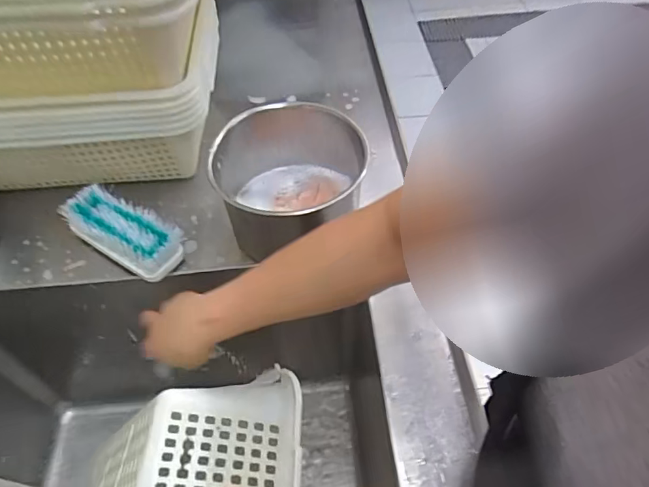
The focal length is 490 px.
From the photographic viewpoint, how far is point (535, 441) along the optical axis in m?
0.252

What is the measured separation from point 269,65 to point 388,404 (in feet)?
2.667

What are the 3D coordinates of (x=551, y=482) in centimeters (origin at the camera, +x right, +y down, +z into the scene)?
(11.2, 11.7, 24.2)

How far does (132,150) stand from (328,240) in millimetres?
328

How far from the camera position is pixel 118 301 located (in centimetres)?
61.7

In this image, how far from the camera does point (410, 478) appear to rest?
1.429 feet

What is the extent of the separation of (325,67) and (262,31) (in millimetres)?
164

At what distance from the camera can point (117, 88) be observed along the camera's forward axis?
56.3cm

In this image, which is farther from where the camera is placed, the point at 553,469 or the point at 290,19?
the point at 290,19

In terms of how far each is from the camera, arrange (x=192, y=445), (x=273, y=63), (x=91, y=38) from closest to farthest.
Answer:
(x=192, y=445)
(x=91, y=38)
(x=273, y=63)

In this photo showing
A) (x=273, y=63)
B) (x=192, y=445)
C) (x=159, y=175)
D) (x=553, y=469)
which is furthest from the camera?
(x=273, y=63)

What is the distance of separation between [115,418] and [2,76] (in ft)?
1.875

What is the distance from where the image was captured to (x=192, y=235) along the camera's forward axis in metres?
0.636

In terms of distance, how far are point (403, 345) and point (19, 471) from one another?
711 millimetres

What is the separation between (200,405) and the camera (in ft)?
1.492

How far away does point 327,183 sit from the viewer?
0.624 m

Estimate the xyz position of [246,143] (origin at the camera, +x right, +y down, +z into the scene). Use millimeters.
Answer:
(-98, -126, 616)

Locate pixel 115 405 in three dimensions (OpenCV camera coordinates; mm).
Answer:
(-362, 281, 850)

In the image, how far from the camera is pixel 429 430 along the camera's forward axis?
0.460m

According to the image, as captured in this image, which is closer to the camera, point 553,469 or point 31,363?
point 553,469

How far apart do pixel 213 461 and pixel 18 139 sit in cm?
42.9

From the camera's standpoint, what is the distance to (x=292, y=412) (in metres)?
0.472

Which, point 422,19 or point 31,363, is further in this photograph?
point 422,19
